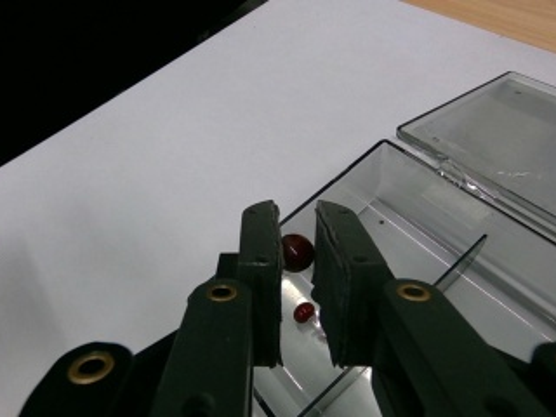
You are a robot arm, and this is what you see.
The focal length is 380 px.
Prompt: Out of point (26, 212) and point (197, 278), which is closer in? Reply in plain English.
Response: Point (197, 278) sits closer.

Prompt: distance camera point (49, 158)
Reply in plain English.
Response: I'd estimate 0.299 meters.

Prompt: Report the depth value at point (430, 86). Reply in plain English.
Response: About 0.264 meters from the camera.

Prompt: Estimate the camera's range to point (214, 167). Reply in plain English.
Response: 0.260 meters or so.

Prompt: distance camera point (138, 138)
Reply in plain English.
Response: Point (138, 138) sits about 0.292 meters away.

